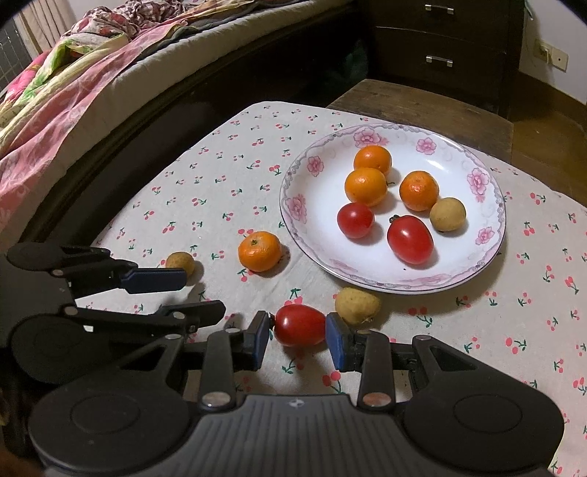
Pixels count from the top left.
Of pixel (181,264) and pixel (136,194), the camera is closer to pixel (181,264).
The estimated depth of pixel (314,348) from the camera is 7 inches.
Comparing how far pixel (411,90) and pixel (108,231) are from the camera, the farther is pixel (411,90).
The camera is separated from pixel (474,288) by 7 inches.
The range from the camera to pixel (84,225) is 11 inches.
